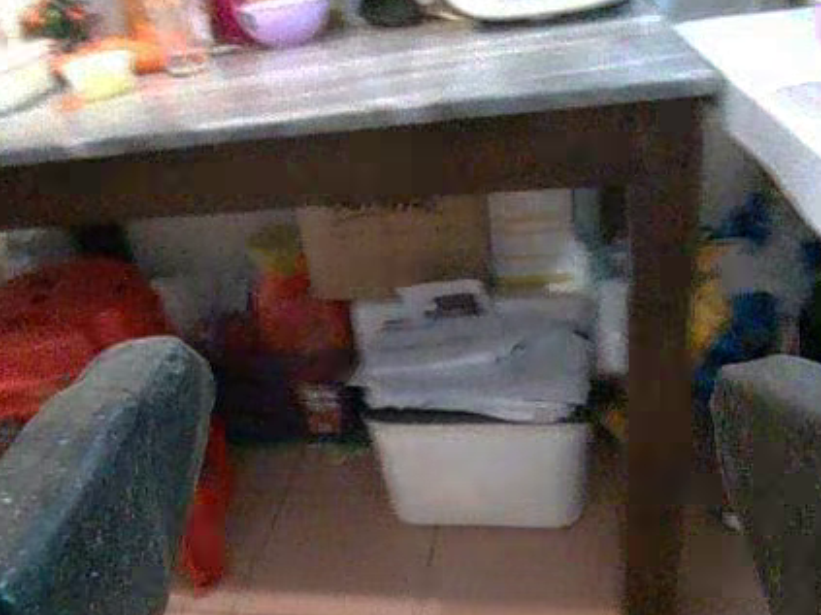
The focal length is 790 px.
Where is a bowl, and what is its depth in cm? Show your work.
Position in the image: (284, 20)
Edges: (242, 26), (327, 15)
Apparent size = √((327 - 242)² + (26 - 15)²) = 86 px
Actual size ≈ 12.2 cm
Distance = focal length × actual size / apparent size = 790 × 12.2 / 86 = 112.1 cm
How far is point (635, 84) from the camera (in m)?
0.634
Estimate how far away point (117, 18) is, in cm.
127.5
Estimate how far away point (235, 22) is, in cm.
122.5
